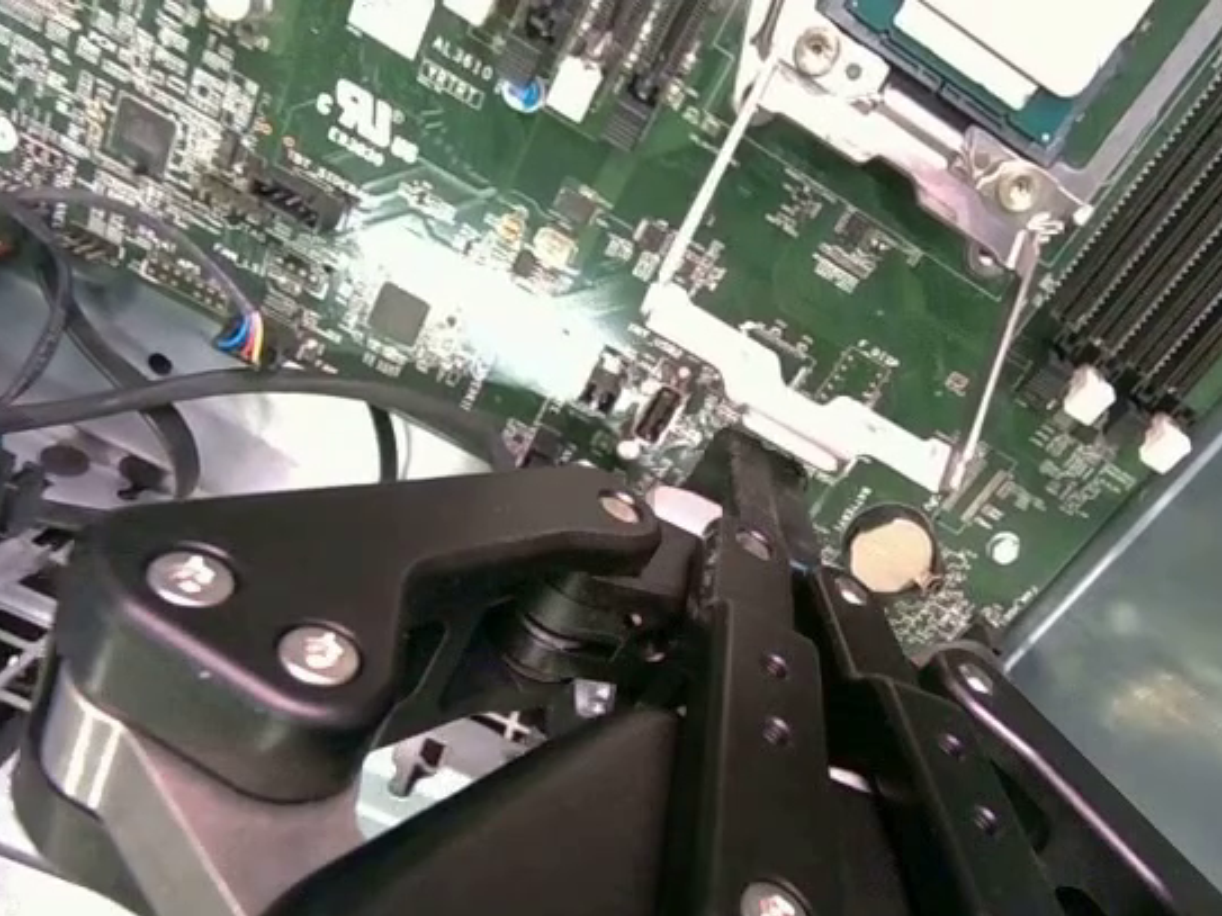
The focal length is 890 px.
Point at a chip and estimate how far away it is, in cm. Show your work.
Location: (142, 136)
Edges: (111, 128), (171, 145)
Span in the image = √((171 − 111)² + (145 − 128)²) = 62 px
Actual span ≈ 1.2 cm
Depth = focal length × actual span / span in the image = 890 × 1.2 / 62 = 17.2 cm
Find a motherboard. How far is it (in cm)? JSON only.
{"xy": [944, 246], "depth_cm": 18.1}
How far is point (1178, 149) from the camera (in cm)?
16.9
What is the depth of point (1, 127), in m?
0.177
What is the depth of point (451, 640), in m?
0.099
